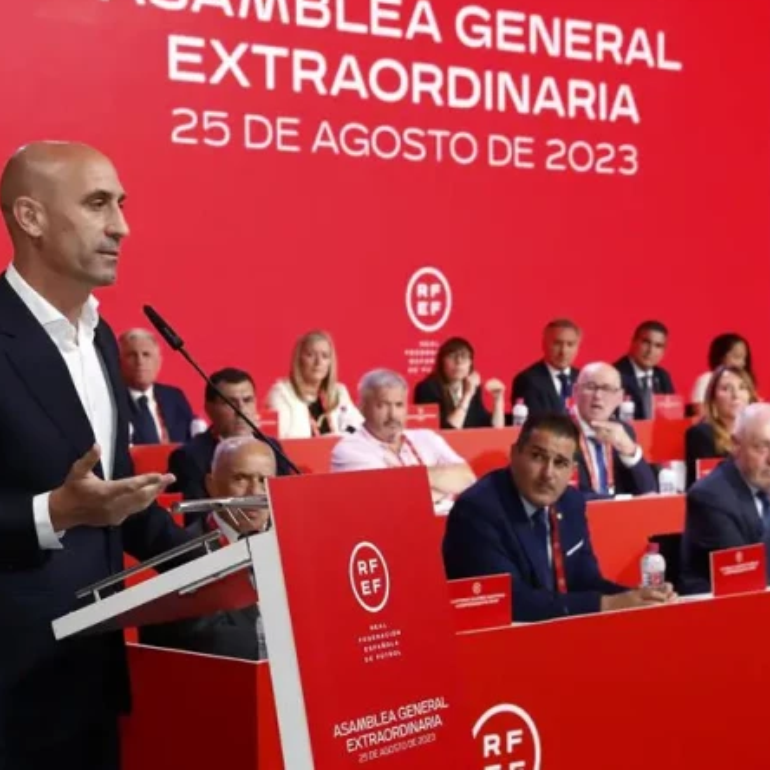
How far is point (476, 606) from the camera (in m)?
2.83
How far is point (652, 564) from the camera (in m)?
4.33
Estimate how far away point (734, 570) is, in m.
3.25
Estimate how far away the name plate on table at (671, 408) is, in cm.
804.7
